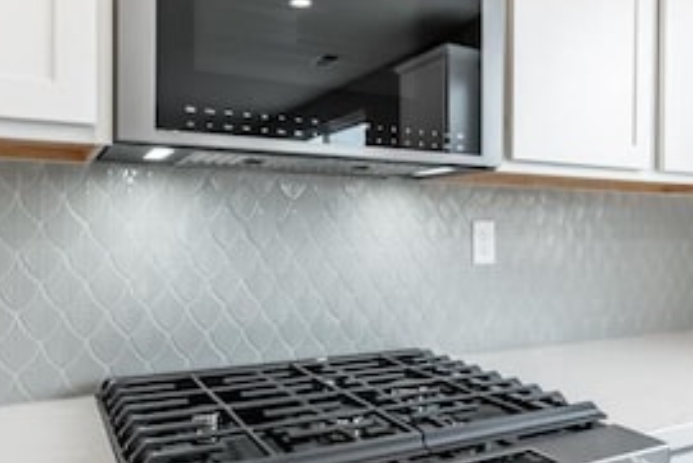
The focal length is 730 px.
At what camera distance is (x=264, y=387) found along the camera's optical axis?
1.37 meters

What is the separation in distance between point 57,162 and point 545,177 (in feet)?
3.42

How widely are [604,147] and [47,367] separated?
126 centimetres

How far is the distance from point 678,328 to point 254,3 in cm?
178

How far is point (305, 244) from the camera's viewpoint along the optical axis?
165 cm

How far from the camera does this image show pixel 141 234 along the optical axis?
1.47 m

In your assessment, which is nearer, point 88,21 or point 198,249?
point 88,21

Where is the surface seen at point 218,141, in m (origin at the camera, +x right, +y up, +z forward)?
(-0.20, 0.14, 1.16)

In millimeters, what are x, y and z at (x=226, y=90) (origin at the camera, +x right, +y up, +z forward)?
(-192, 226, 1176)

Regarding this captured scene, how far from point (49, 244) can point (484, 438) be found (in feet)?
2.85

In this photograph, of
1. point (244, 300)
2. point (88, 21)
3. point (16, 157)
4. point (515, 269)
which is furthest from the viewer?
point (515, 269)

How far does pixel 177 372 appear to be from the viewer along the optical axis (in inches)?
58.7

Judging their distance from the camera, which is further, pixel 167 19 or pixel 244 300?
pixel 244 300

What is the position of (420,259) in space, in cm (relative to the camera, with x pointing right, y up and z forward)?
(19, -7, 182)

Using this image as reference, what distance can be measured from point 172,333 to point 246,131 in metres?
0.52

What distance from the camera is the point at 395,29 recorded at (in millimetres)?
1337

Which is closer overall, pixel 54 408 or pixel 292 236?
pixel 54 408

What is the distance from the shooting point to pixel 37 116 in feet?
3.50

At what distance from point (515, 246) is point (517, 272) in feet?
0.23

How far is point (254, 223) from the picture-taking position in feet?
5.21

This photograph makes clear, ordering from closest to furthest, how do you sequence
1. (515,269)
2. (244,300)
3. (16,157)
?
(16,157), (244,300), (515,269)

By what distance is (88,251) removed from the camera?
4.67ft

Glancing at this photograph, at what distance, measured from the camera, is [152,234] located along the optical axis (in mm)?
1480
